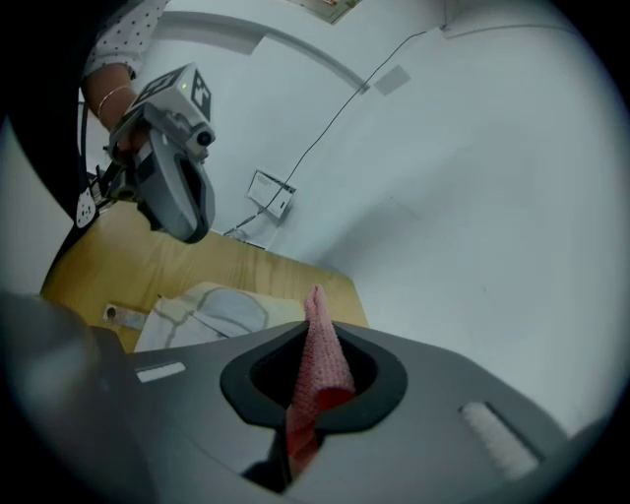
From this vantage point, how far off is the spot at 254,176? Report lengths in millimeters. approximately 867 mm
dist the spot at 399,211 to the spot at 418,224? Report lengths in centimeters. approximately 7.4 cm
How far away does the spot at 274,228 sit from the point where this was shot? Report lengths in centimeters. approximately 113.2 cm
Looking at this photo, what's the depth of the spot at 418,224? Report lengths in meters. approximately 0.303 m
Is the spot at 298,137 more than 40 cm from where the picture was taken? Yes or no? yes
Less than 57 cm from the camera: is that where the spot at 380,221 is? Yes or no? yes
